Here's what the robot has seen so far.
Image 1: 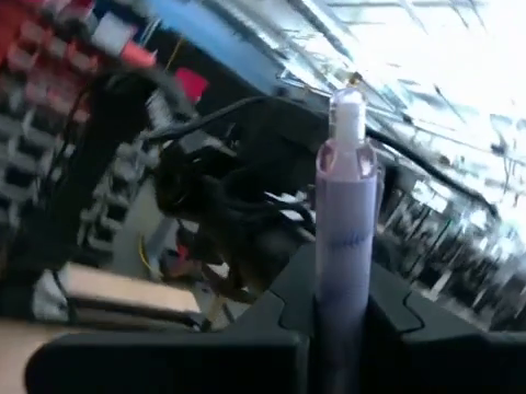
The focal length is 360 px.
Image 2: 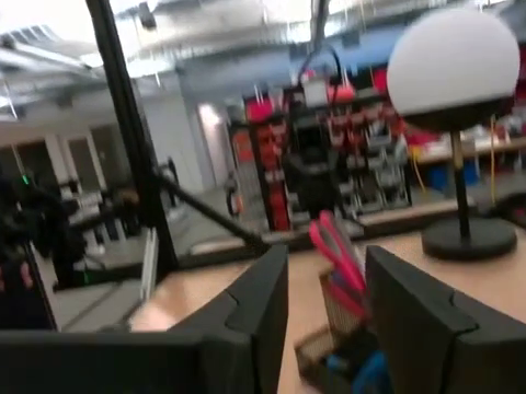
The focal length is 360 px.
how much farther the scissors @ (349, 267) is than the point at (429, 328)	31 centimetres
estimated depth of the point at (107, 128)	516 centimetres
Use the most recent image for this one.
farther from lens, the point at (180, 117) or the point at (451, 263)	The point at (180, 117)
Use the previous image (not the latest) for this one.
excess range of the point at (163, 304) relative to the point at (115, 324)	14 centimetres
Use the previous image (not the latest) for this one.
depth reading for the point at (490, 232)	386 centimetres
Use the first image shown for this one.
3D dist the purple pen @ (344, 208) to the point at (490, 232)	462 centimetres
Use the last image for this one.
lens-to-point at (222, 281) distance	71 centimetres
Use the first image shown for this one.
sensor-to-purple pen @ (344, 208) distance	7 centimetres
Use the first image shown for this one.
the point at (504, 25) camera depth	298 centimetres
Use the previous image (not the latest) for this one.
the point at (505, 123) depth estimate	401 centimetres
